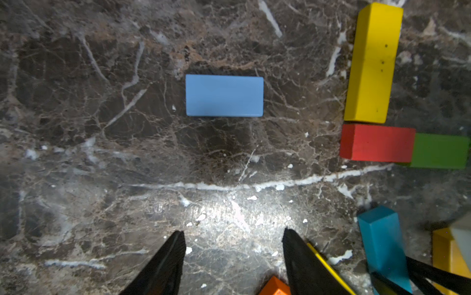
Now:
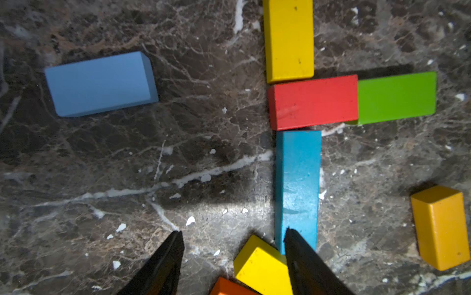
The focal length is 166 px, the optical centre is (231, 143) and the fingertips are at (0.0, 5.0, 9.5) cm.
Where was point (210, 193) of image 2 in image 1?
[280, 201]
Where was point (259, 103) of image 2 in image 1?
[334, 134]
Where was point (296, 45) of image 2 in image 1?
[377, 97]
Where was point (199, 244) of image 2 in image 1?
[262, 244]
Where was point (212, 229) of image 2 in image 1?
[275, 232]
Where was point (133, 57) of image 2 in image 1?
[256, 81]
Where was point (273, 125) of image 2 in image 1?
[346, 155]
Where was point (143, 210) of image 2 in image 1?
[223, 206]
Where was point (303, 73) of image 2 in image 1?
[378, 119]
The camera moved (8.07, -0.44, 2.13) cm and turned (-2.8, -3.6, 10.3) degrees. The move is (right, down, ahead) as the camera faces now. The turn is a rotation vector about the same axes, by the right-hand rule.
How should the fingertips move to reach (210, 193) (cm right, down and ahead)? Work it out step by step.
Same point in image 1: (280, 201)
Lens distortion: small
Corrected for the turn = (280, 201) rotated by (2.8, 3.6, -10.3) degrees = (300, 183)
Disparity in x = 300 - 210 = 90 px
Pixels from centre = 300 - 231 = 69 px
Depth = (focal length · move right - pixels from centre · move ahead) / disparity = (166 · 8.07 - 69 · 2.13) / 90 = (1339.62 - 146.97) / 90 = 1192.65 / 90 = 13.3 cm
Right of the camera ≈ -1.7 cm
Down from the camera ≈ 3.7 cm
Offset = (right, down, depth) - fingertips = (-1.7, 3.7, 13.3) - (0.0, 5.0, 9.5) = (-1.7, -1.3, 3.8) cm
Between the fingers? no
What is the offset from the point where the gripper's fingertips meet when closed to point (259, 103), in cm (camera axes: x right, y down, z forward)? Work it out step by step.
Same point in image 1: (334, 134)
Lens distortion: small
Corrected for the turn = (334, 134) rotated by (2.8, 3.6, -10.3) degrees = (346, 105)
Disparity in x = 346 - 259 = 87 px
Pixels from centre = 346 - 231 = 115 px
Depth = (focal length · move right - pixels from centre · move ahead) / disparity = (166 · 8.07 - 115 · 2.13) / 87 = (1339.62 - 244.95) / 87 = 1094.67 / 87 = 12.6 cm
Right of the camera ≈ 2.1 cm
Down from the camera ≈ -2.8 cm
Offset = (right, down, depth) - fingertips = (2.1, -2.8, 12.6) - (0.0, 5.0, 9.5) = (2.1, -7.8, 3.1) cm
Between the fingers? no
